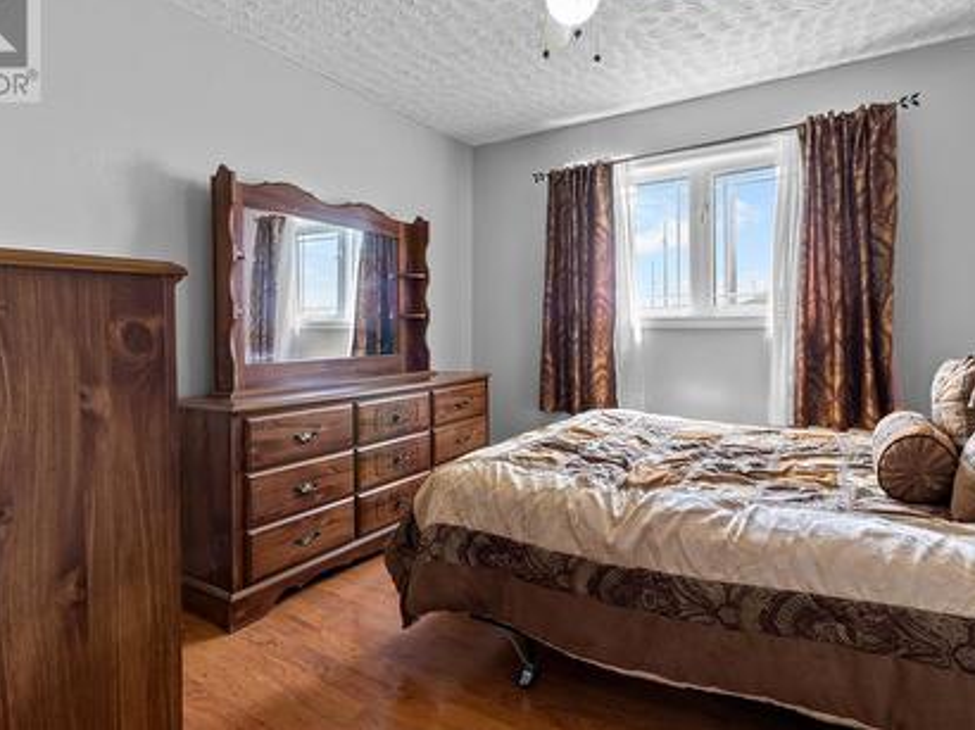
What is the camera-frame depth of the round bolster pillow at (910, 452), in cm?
146.7
